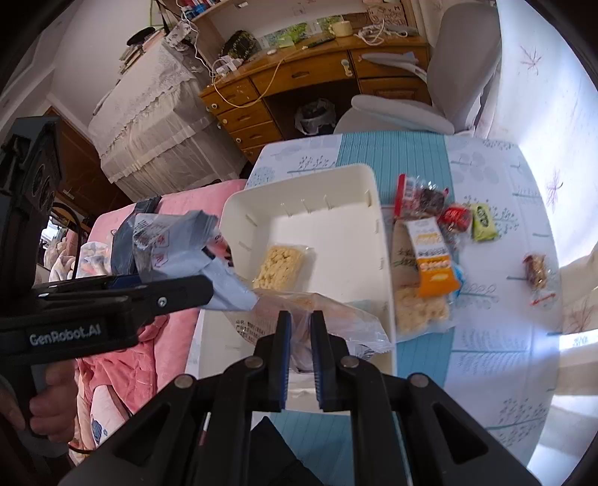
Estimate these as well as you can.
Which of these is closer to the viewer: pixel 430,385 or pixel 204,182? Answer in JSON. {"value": "pixel 430,385"}
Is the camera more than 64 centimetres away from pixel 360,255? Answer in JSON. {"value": false}
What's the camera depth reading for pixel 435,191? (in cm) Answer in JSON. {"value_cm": 30.6}
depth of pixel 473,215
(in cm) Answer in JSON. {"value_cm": 28.2}
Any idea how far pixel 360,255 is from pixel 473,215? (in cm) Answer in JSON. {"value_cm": 20.2}
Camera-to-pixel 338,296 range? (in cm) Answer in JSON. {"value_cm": 33.0}
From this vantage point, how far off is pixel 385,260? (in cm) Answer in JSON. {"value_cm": 24.2}
